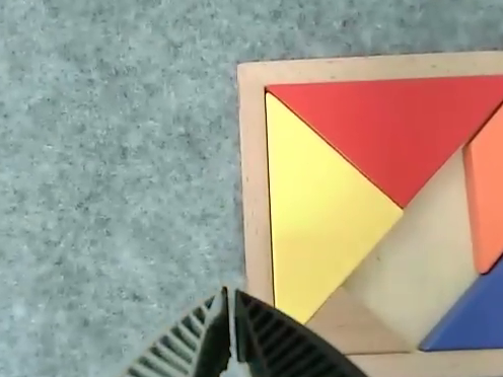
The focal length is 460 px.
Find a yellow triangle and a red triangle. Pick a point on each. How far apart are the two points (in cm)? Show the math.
Yellow triangle: pixel (331, 215), depth ~ 16.7 cm
Red triangle: pixel (398, 129), depth ~ 17.0 cm
Gap across the image ~ 4.1 cm
Depth gap = 17.0 - 16.7 = 0.3 cm
Distance = sqrt(gap across the image**2 + depth gap**2) = sqrt(4.1**2 + 0.3**2) = 4.1 cm
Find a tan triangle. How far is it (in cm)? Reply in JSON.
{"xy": [344, 323], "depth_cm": 16.7}
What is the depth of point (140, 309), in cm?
17.6
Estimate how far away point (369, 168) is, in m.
0.17
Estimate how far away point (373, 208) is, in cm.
16.8
